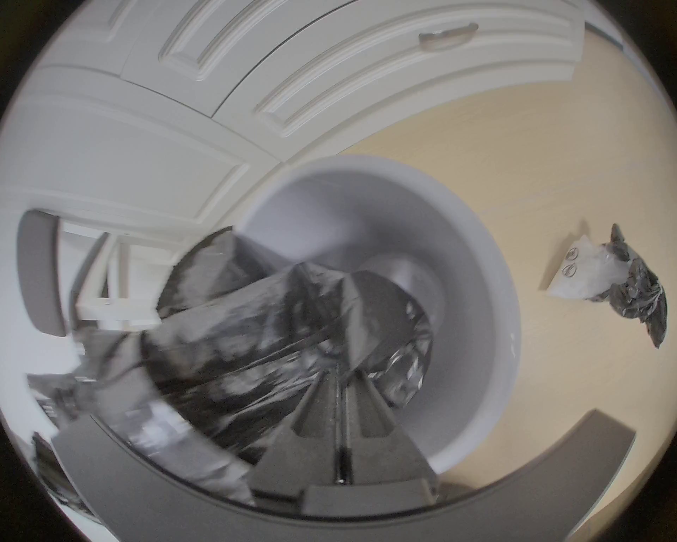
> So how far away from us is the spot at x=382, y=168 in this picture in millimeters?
I'd say 83 millimetres.
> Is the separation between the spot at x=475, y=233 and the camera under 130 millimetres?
Yep.
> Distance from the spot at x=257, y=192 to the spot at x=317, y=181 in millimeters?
About 409 millimetres.
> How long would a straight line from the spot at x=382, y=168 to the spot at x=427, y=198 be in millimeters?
approx 27 millimetres
